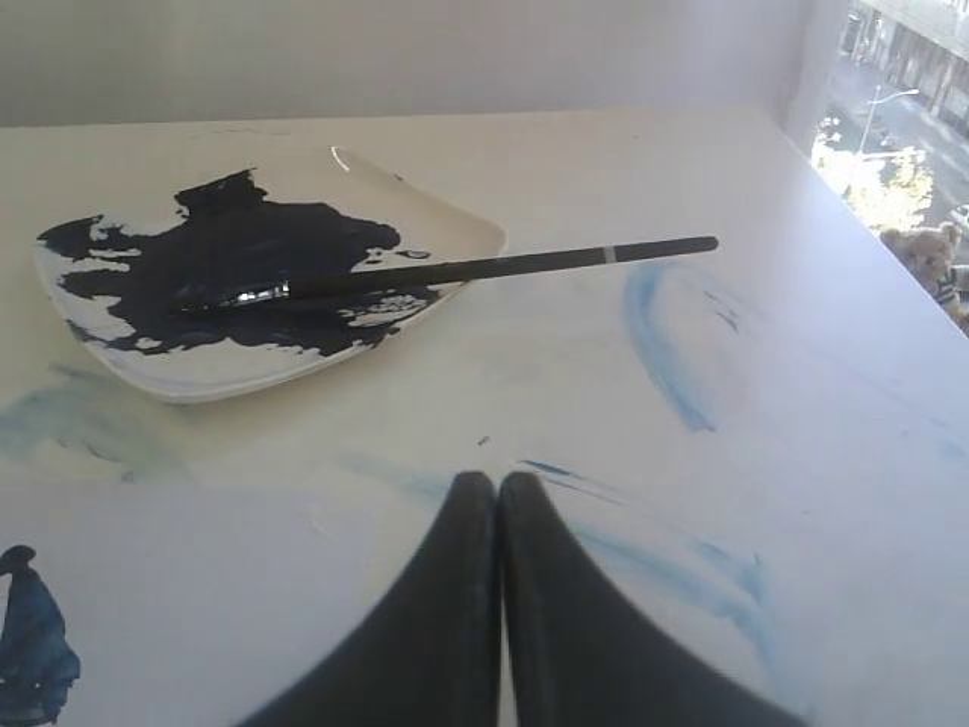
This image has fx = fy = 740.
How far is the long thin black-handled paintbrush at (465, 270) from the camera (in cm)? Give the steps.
Real span ≈ 34.0 cm
Edges: (174, 304), (718, 242)
Span in pixels = √((718 - 174)² + (304 - 242)²) = 548 px
Distance = focal length · real span / span in pixels = 740 · 34.0 / 548 = 45.9 cm
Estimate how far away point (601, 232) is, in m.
0.509
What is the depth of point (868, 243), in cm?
48.8
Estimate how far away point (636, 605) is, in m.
0.278
